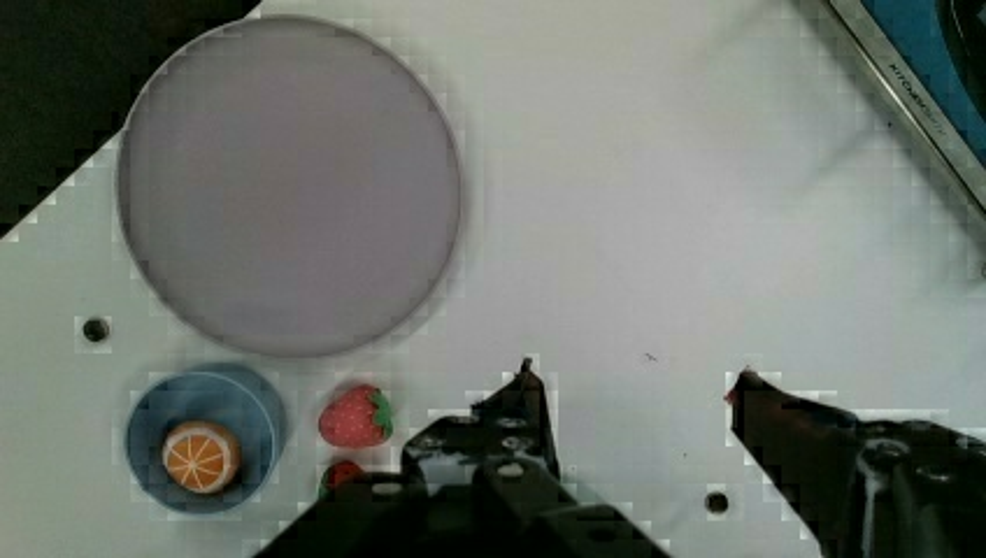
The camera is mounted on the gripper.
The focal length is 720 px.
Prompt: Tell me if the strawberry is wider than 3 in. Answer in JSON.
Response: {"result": false}

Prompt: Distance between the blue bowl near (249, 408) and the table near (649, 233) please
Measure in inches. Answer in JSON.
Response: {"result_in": 12.8}

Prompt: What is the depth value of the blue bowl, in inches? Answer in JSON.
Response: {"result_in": 20.9}

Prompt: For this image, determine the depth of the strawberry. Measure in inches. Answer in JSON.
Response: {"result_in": 20.6}

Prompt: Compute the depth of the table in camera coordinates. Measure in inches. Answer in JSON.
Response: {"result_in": 21.4}

